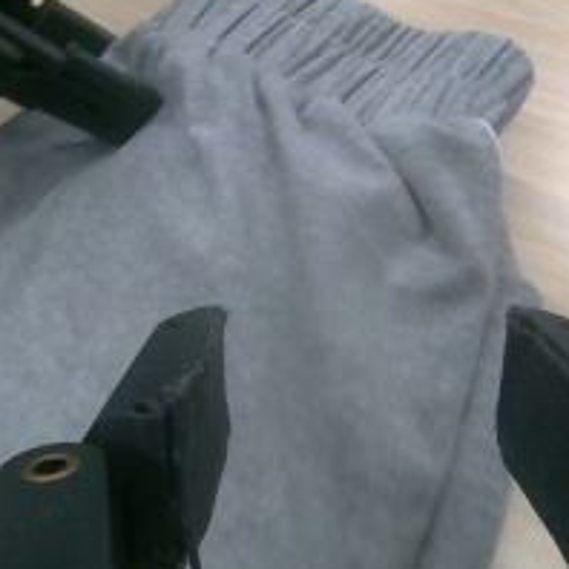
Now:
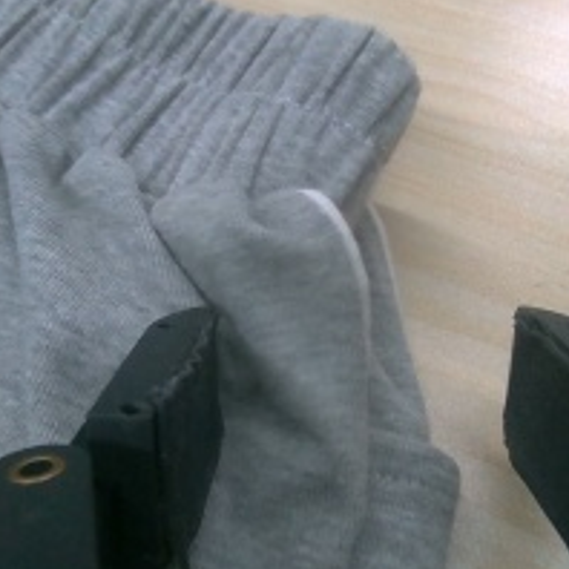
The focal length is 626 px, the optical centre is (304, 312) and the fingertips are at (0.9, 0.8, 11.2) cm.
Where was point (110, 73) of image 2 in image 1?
[332, 58]
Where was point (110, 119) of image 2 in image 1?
[331, 84]
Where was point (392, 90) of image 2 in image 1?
[520, 76]
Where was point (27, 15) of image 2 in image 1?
[279, 21]
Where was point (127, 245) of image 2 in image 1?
[350, 142]
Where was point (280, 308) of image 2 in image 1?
[454, 176]
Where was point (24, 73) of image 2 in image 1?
[276, 54]
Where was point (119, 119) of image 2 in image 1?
[337, 84]
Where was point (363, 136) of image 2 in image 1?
[501, 99]
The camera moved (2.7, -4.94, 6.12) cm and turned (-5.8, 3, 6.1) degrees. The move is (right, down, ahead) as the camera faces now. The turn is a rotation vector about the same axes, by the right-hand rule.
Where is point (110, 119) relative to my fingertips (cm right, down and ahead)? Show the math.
In image 1: (331, 84)
Lens distortion: small
Without the rotation = (331, 84) rotated by (5.8, -3, -6.1) degrees = (270, 9)
Disparity in x = 270 - 110 = 160 px
Pixels from centre = 270 - 304 = -34 px
Depth = (focal length * move right - pixels from centre * move ahead) / disparity = (626 * 2.7 - (-34) * 6.12) / 160 = (1690.2 - (-208.08)) / 160 = 1898.28 / 160 = 11.9 cm
Right of the camera = (x - centre x) * depth / focal length = (110 - 304) * 11.9 / 626 = -3.7 cm
Down from the camera = (y - centre y) * depth / focal length = (119 - 312) * 11.9 / 626 = -3.7 cm
Offset = (right, down, depth) - fingertips = (-3.7, -3.7, 11.9) - (0.9, 0.8, 11.2) = (-4.6, -4.5, 0.7) cm
Is that point where the fingertips would close? no
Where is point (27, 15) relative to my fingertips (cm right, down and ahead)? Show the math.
In image 1: (279, 21)
Lens distortion: small
Without the rotation = (279, 21) rotated by (5.8, -3, -6.1) degrees = (208, -55)
Disparity in x = 208 - 27 = 181 px
Pixels from centre = 208 - 304 = -96 px
Depth = (focal length * move right - pixels from centre * move ahead) / disparity = (626 * 2.7 - (-96) * 6.12) / 181 = (1690.2 - (-587.52)) / 181 = 2277.72 / 181 = 12.6 cm
Right of the camera = (x - centre x) * depth / focal length = (27 - 304) * 12.6 / 626 = -5.6 cm
Down from the camera = (y - centre y) * depth / focal length = (15 - 312) * 12.6 / 626 = -6.0 cm
Offset = (right, down, depth) - fingertips = (-5.6, -6.0, 12.6) - (0.9, 0.8, 11.2) = (-6.5, -6.8, 1.4) cm
Is that point where the fingertips would close? no
